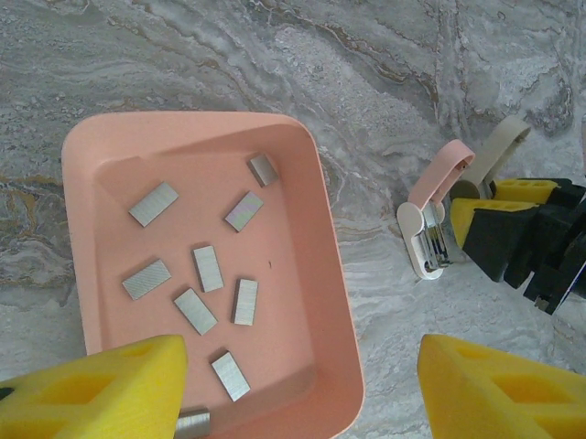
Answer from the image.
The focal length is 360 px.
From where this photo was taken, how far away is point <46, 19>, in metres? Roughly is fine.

~0.20 m

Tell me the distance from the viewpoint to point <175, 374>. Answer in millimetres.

~86 mm

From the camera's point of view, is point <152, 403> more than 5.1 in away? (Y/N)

N

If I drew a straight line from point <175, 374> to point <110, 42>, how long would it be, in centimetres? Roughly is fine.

~21 cm

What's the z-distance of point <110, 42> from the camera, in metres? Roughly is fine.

~0.22 m

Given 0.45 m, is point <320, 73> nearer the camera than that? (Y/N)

Y

